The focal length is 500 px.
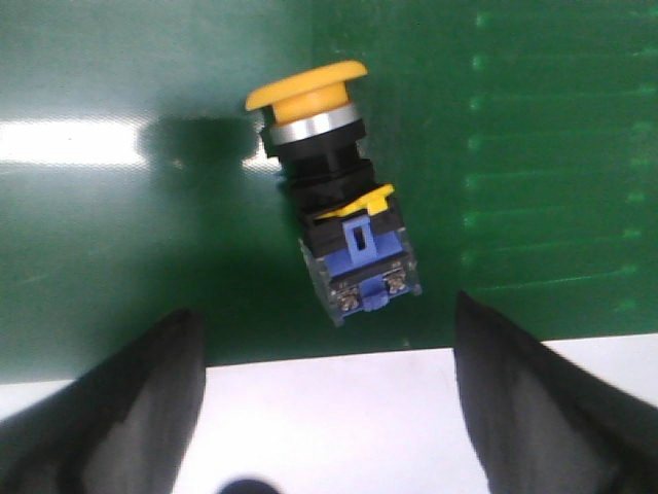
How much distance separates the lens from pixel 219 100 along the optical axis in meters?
0.170

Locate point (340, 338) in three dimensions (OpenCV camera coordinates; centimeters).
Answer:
(0.4, 4.4, 19.3)

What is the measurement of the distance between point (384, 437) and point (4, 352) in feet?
0.477

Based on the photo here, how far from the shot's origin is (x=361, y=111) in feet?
0.592

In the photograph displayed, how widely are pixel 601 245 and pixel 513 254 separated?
0.127 feet

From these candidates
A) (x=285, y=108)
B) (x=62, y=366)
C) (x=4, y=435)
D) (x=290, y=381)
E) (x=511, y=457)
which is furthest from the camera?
(x=290, y=381)

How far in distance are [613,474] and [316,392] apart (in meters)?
0.147

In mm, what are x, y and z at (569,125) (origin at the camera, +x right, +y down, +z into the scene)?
(92, -38, 196)

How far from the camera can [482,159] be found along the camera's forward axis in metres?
0.192

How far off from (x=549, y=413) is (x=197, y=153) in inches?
5.23

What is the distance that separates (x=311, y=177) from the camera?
0.511 feet

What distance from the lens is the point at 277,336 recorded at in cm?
18.8

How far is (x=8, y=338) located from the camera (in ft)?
0.551

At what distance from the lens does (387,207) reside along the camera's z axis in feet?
0.501

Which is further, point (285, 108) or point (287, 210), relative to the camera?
point (287, 210)

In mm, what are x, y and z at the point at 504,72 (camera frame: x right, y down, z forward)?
(65, -56, 188)

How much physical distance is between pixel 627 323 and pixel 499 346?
0.514 ft

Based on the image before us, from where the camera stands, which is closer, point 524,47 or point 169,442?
point 169,442

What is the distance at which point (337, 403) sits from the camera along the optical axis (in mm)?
204

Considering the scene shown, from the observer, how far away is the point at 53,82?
0.159 metres

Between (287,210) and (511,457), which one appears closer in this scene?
(511,457)

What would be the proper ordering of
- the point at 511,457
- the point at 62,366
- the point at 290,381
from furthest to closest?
the point at 290,381 → the point at 62,366 → the point at 511,457

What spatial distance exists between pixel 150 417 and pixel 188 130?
10.8 centimetres
